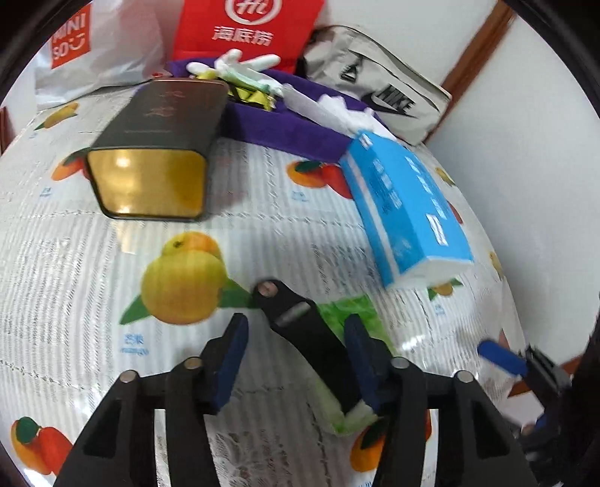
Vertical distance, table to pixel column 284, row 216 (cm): 0.0
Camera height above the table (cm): 13.0
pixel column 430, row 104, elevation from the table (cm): 11.6
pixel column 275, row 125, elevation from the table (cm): 2.8
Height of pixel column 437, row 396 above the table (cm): 7.5
